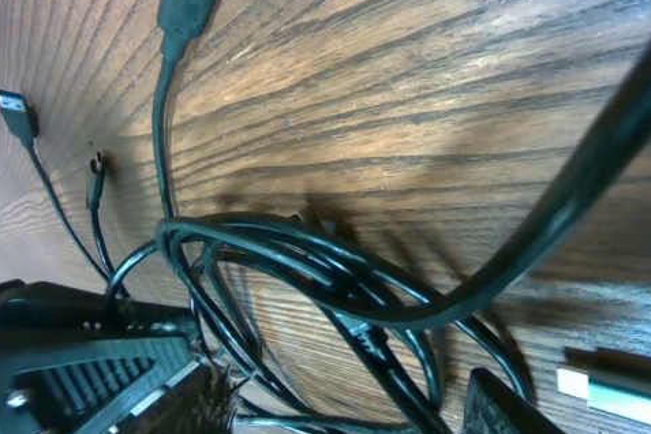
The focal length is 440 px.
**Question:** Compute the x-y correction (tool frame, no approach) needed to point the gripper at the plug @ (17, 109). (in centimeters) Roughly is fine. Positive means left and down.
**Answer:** (+20, -3)

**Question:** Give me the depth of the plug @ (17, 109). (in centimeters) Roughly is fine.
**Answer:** 26

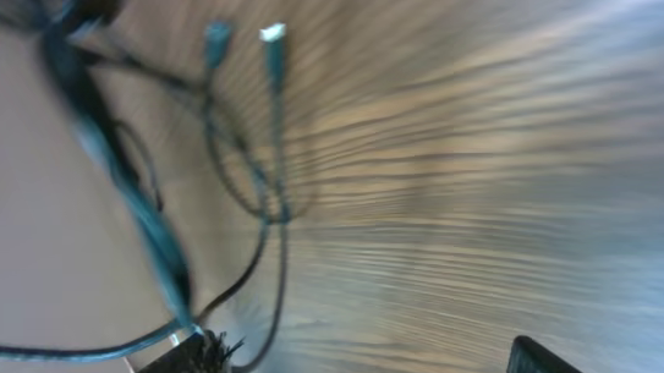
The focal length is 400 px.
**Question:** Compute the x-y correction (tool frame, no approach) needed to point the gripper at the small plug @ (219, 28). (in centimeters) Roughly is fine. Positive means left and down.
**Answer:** (+11, -7)

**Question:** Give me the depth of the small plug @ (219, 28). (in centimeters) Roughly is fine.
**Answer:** 29

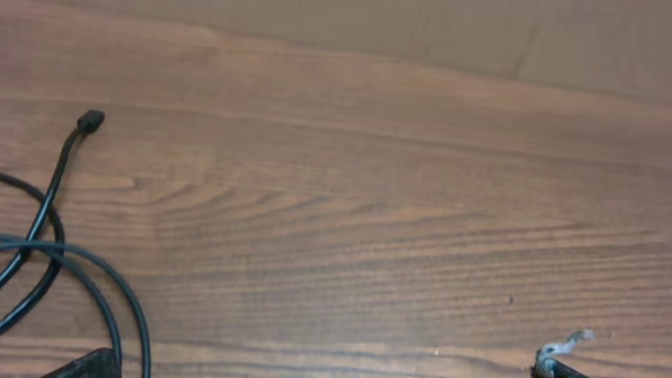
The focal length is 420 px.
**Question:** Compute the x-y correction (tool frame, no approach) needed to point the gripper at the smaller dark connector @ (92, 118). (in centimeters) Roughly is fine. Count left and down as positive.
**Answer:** (+18, -1)

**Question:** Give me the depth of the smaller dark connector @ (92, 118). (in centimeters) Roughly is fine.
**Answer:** 31

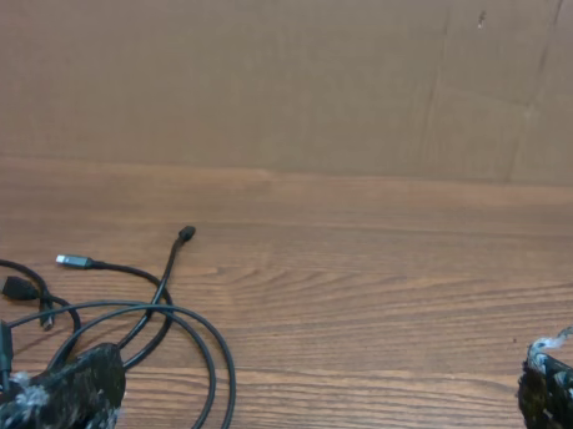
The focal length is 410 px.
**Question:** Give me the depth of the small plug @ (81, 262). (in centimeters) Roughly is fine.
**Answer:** 38

